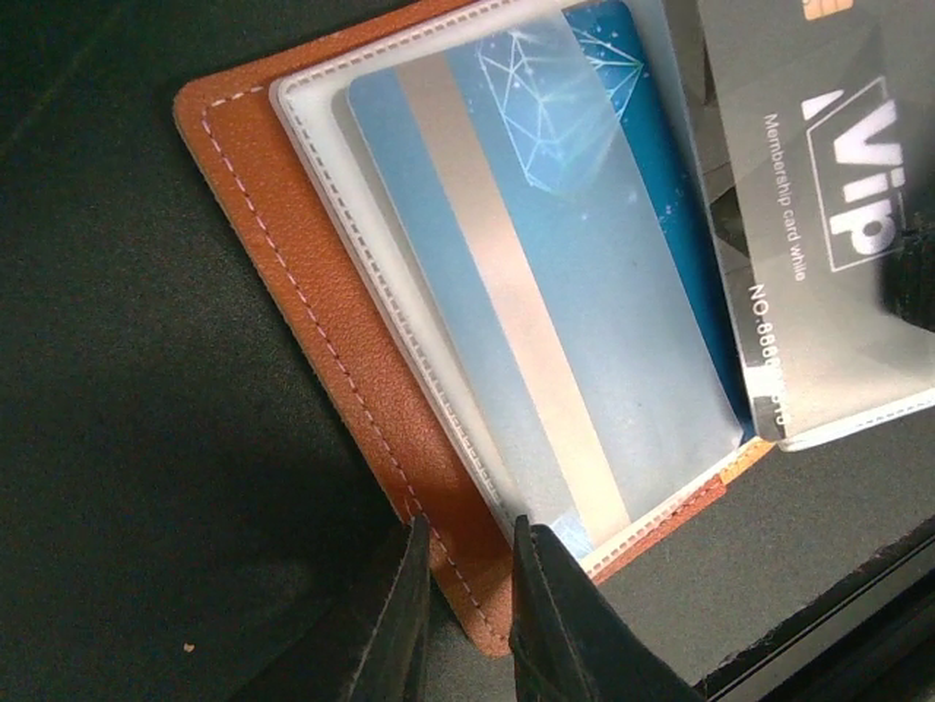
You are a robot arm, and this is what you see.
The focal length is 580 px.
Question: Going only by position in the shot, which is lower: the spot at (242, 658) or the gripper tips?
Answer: The spot at (242, 658)

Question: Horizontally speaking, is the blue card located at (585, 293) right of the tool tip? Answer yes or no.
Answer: Yes

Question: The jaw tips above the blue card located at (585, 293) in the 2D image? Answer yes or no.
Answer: No

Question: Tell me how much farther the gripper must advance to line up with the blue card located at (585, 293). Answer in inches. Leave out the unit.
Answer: 0.9

